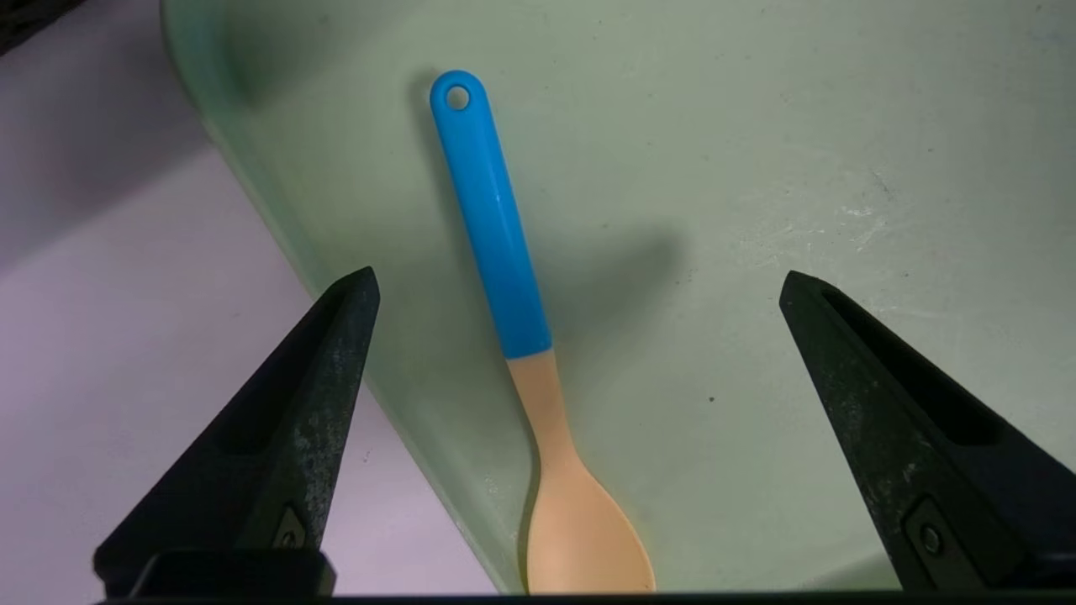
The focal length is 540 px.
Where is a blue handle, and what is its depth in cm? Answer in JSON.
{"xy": [468, 141], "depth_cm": 13.4}
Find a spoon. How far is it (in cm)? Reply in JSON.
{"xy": [584, 547], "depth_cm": 17.6}
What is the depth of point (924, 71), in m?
0.15
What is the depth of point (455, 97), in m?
0.14
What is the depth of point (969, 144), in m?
0.15
